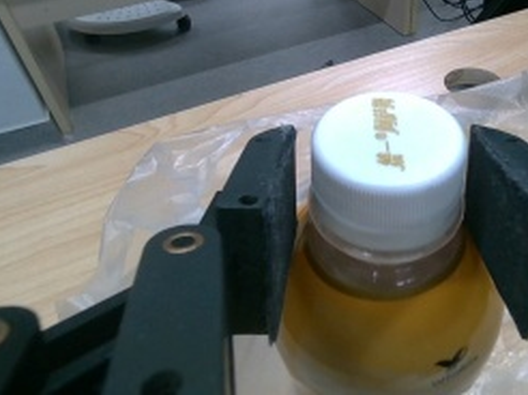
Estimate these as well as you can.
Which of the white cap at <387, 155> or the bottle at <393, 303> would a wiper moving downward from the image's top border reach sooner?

The white cap

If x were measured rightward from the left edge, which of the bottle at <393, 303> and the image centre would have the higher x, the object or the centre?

The object

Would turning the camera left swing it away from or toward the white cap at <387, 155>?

Away from

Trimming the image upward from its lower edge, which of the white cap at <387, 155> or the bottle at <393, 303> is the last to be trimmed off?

The white cap

